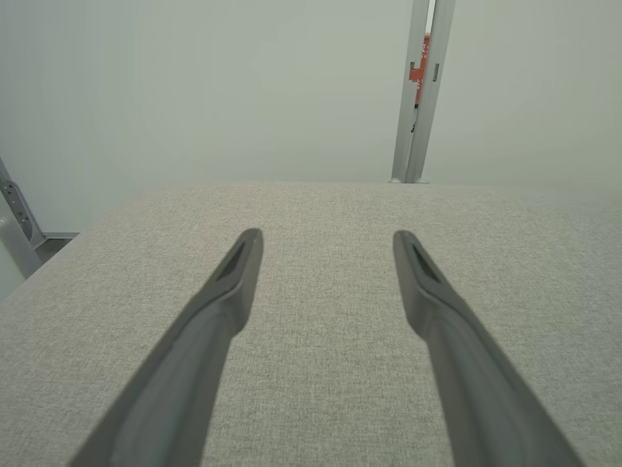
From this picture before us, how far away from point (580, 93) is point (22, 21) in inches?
46.88

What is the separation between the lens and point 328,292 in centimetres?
26.4

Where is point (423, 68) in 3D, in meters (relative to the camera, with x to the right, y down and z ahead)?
(0.237, -0.348, 0.643)

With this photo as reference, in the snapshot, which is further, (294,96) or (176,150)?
(176,150)

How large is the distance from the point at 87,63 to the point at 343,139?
1.885ft

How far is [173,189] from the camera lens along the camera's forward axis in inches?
18.37

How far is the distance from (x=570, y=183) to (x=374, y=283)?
81.1 cm

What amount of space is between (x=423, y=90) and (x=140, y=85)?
0.612m

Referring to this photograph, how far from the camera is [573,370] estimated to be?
20.3 cm

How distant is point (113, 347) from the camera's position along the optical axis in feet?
0.755

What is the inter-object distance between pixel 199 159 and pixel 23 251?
16.58 inches

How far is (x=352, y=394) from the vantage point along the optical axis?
0.648 ft

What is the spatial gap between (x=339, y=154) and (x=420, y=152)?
0.194 m

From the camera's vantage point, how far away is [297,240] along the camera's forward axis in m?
0.324

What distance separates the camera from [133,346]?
23.0 cm

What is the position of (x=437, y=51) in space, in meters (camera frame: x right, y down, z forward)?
(0.260, -0.374, 0.623)

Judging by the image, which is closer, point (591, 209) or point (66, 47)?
point (591, 209)

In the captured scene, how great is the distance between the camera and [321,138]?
2.389 feet

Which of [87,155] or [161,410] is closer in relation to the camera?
[161,410]

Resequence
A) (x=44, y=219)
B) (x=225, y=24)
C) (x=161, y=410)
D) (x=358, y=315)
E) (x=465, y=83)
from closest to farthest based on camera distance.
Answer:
(x=161, y=410), (x=358, y=315), (x=225, y=24), (x=465, y=83), (x=44, y=219)

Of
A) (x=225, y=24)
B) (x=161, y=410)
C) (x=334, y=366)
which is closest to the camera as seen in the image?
(x=161, y=410)

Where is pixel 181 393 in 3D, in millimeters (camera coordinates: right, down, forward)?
(-25, 31, 62)

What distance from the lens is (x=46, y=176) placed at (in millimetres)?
796
